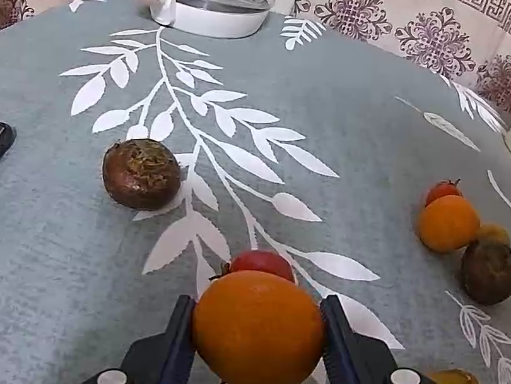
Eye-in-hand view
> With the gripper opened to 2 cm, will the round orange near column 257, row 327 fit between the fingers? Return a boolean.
false
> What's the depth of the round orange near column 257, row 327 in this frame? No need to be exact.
10 cm
